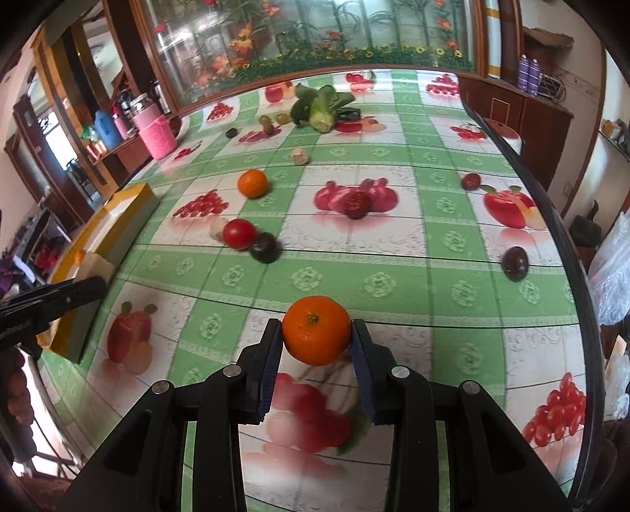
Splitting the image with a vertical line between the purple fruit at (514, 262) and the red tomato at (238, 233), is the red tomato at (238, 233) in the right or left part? left
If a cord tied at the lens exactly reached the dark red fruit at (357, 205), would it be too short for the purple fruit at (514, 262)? no
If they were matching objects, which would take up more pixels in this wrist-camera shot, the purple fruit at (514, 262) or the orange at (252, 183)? the purple fruit
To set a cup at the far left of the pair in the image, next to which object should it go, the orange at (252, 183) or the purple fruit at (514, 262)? the orange
